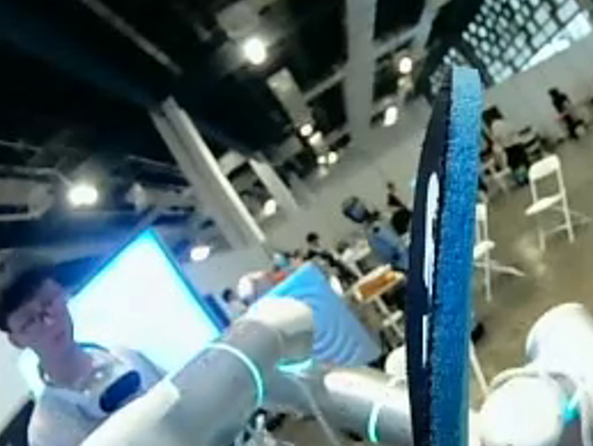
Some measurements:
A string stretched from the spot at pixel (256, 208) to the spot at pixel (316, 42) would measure 2.77 metres.
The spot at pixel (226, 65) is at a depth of 6.76 metres.
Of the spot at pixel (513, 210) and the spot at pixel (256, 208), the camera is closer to the spot at pixel (513, 210).
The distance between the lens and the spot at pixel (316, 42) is 7.30 metres.
